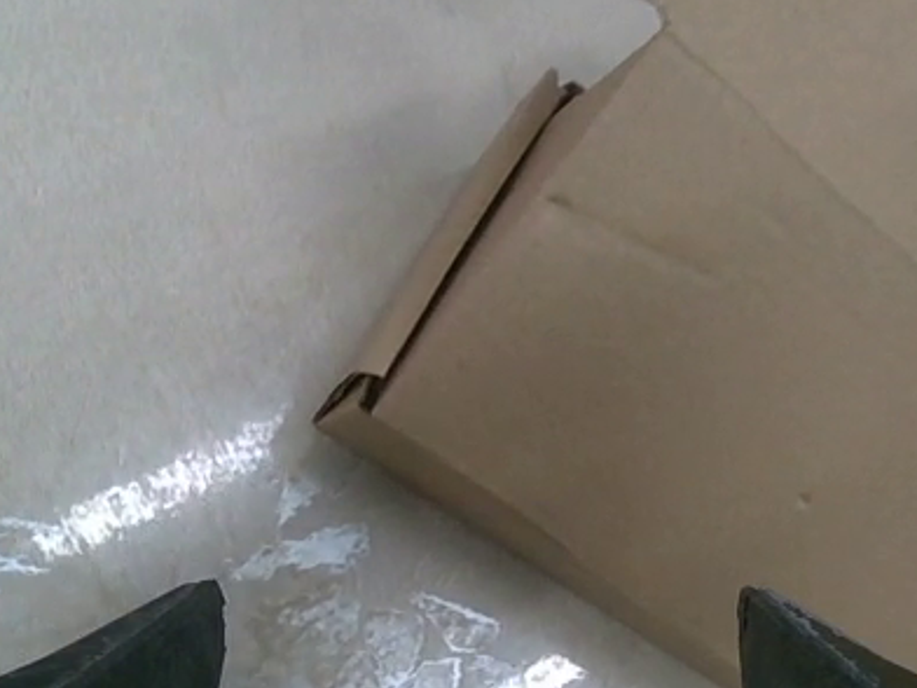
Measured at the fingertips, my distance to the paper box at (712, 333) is 8 cm.
